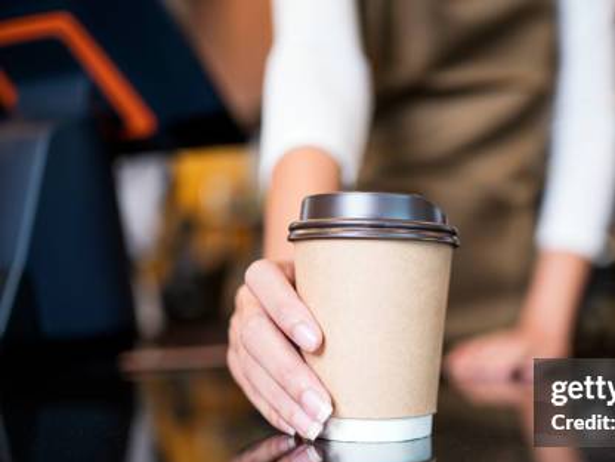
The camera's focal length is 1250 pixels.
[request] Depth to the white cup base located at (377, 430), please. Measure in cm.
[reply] Approx. 67.6 cm.
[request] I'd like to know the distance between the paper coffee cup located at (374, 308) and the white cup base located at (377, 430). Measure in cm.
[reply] Approx. 6.9 cm.
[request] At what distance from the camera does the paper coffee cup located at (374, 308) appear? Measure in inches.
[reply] Approx. 25.8 in.
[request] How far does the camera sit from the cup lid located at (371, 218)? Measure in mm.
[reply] Approx. 642 mm.
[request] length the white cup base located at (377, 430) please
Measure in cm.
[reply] Approx. 6.0 cm.
